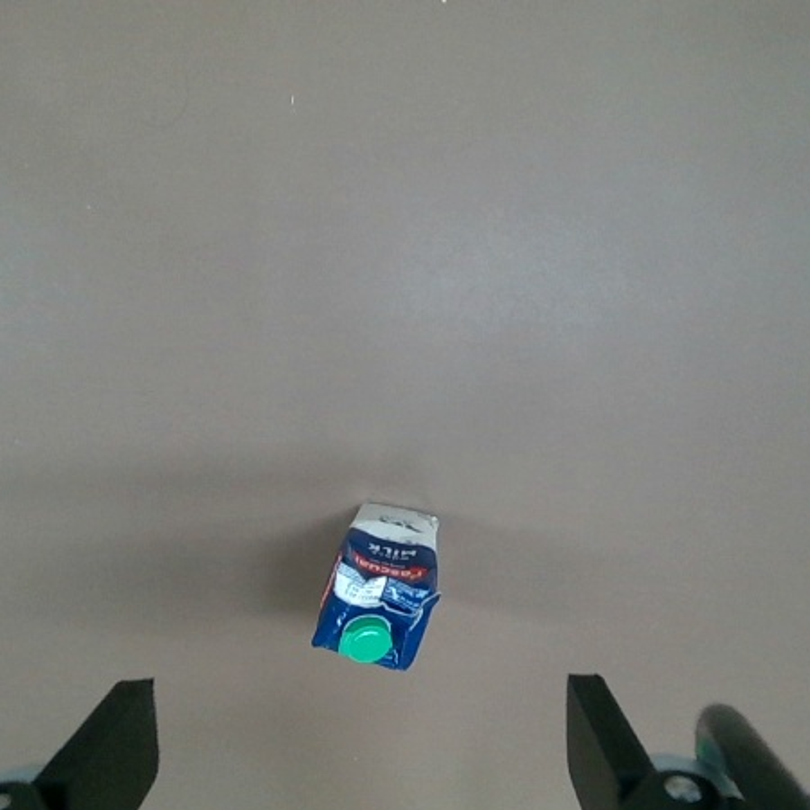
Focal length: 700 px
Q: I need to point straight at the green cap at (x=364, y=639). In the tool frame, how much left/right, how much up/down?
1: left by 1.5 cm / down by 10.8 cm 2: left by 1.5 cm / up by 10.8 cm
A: 1
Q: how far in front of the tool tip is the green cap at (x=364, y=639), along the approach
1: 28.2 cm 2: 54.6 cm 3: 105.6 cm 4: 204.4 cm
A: 1
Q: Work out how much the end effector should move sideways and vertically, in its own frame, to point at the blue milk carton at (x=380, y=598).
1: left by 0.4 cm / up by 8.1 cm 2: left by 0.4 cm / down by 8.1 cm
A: 2
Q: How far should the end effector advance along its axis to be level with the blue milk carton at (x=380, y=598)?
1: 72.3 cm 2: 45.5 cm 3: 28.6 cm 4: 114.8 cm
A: 3
